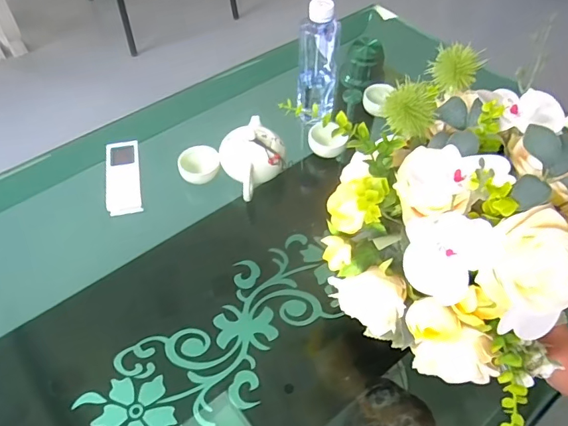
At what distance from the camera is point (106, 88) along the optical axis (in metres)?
1.829

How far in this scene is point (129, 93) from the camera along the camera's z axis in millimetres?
1849

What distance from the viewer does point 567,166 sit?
13.80 inches

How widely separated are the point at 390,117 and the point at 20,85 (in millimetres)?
1807

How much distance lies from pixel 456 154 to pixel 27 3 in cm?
179.6

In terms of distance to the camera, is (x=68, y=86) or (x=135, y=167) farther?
(x=68, y=86)

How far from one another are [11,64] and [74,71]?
8.42 inches

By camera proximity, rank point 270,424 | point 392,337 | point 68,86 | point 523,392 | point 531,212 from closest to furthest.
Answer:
point 531,212 < point 523,392 < point 392,337 < point 270,424 < point 68,86

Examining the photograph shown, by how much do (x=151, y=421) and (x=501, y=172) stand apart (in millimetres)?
533

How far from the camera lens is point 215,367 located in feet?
2.153

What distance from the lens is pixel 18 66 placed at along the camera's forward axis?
5.717 feet

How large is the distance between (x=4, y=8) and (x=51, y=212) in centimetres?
119.1

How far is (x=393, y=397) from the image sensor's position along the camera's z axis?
2.449 feet

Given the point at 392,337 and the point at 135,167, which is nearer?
the point at 392,337

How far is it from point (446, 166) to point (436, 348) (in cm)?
15.8

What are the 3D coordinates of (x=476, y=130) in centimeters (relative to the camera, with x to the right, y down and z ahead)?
(16.4, -7.0, 39.4)

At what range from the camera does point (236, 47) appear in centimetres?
177.6

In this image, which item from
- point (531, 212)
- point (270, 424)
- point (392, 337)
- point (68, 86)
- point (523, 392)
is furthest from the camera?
point (68, 86)

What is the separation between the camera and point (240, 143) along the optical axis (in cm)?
63.4

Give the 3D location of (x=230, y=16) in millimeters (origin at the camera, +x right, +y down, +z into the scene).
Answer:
(-226, -827, 1968)

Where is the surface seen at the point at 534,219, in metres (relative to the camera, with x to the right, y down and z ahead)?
(0.181, 0.005, 0.332)

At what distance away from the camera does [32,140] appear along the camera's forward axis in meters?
1.796

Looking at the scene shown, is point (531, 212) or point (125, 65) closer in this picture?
point (531, 212)
